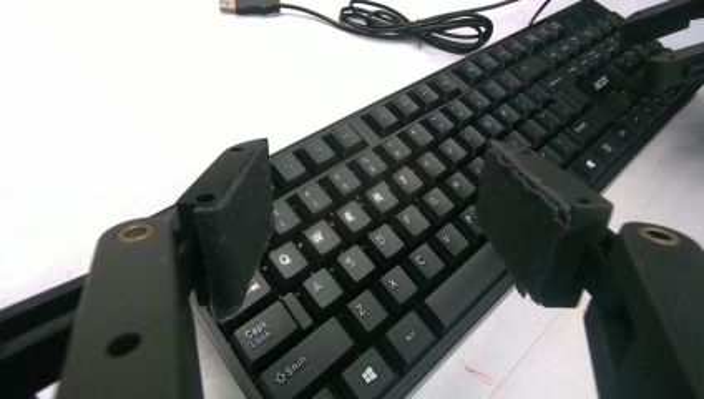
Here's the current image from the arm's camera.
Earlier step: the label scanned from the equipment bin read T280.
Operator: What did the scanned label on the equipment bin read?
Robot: T280
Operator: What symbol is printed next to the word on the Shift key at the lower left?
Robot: An upward arrow
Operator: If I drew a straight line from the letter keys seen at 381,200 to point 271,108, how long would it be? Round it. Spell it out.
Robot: ten centimetres
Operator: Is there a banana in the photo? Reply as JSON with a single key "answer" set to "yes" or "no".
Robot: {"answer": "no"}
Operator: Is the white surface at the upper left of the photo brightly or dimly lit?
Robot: The white surface at the upper left is brightly lit.
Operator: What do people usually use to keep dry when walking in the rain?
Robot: An umbrella or raincoat
